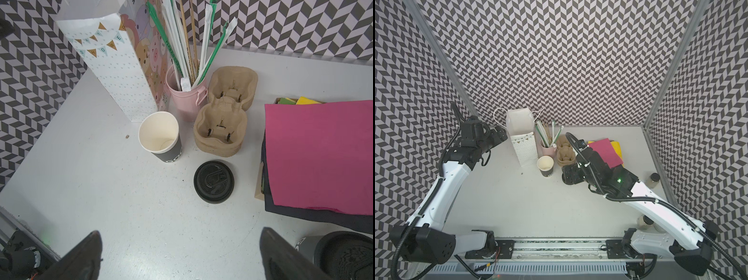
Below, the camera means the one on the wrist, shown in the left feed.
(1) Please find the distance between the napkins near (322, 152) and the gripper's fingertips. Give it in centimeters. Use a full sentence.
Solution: The Euclidean distance from the gripper fingertips to the napkins near (322, 152) is 35.6 centimeters.
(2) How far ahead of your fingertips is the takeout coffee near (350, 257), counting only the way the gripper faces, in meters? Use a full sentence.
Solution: The approach depth from the fingertips to the takeout coffee near (350, 257) is about 0.053 meters.
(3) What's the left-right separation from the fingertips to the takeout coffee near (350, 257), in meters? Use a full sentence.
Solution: The lateral move that lines the hand up with the takeout coffee near (350, 257) is 0.216 meters to the right.
